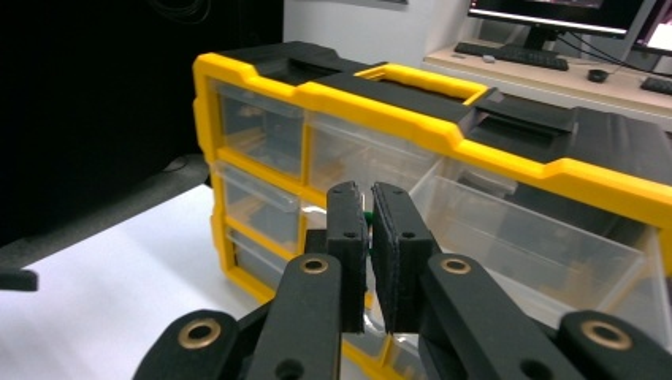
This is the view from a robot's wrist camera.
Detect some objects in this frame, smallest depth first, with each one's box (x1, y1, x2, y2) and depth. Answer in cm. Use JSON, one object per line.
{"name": "yellow black storage organizer", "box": [193, 43, 672, 378], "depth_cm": 20.9}
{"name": "black keyboard", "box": [640, 78, 672, 95], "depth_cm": 118.0}
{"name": "black computer mouse", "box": [588, 70, 609, 82], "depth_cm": 122.8}
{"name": "black keyboard", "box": [455, 43, 569, 71], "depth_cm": 143.3}

